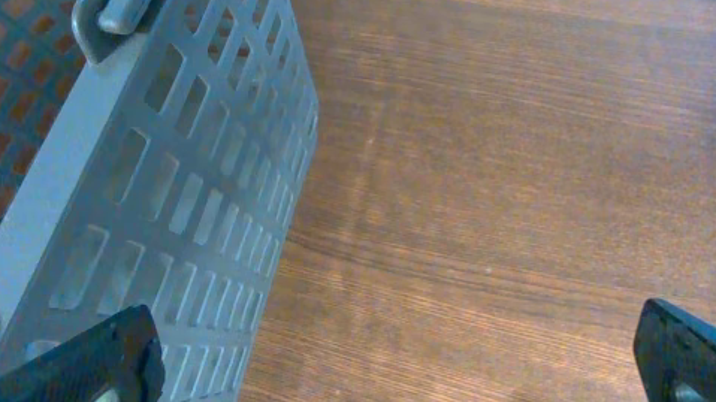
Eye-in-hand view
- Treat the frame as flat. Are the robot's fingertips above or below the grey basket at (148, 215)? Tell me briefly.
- The robot's fingertips appear below the grey basket at (148, 215) in the frame.
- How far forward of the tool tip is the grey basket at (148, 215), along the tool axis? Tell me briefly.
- 9.0cm ahead.
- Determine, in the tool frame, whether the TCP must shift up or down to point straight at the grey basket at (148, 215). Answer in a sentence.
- Go down.
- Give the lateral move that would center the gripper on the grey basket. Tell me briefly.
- For the grey basket: 9.9cm left.
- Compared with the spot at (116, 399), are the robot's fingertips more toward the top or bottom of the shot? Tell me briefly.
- The robot's fingertips are closer to the top edge than the spot at (116, 399).
